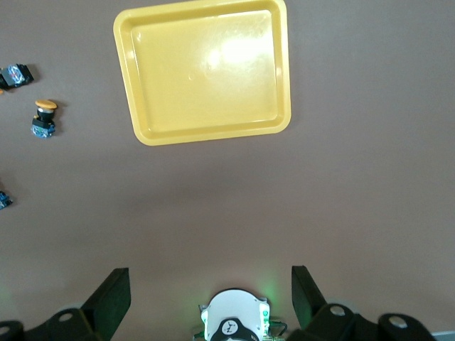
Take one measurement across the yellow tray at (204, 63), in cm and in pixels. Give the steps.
Physical span ~ 33.1 cm
Edge pixels: (123, 78), (288, 61)
Span in pixels = sqrt((288 - 123)**2 + (78 - 61)**2) = 166 px
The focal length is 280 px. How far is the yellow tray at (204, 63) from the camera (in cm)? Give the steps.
Distance = focal length * physical span / span in pixels = 280 * 33.1 / 166 = 55.8 cm
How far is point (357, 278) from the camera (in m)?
0.710
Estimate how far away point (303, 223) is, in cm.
66.7
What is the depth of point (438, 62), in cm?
55.0
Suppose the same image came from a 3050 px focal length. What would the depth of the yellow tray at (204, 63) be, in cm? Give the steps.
Distance = focal length * physical span / span in pixels = 3050 * 33.1 / 166 = 608.2 cm
